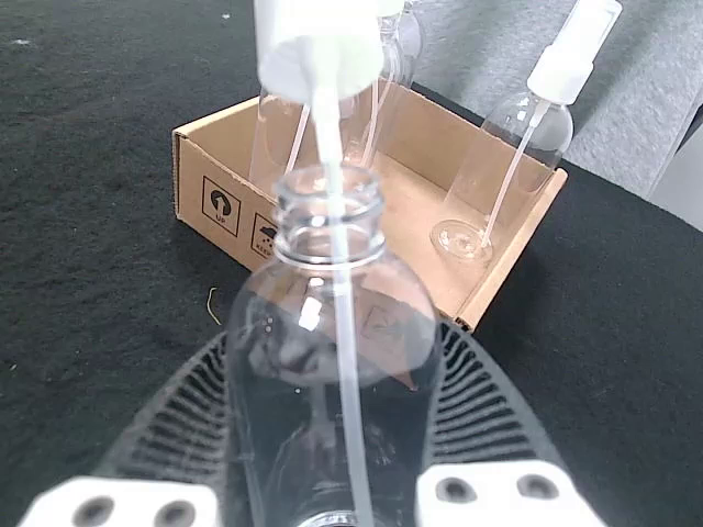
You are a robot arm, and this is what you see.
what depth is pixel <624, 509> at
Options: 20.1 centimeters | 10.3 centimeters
20.1 centimeters

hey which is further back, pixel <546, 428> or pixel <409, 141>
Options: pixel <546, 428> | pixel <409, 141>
pixel <409, 141>

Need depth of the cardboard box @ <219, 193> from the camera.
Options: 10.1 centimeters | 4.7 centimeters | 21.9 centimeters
21.9 centimeters

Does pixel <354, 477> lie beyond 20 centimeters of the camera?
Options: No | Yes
No

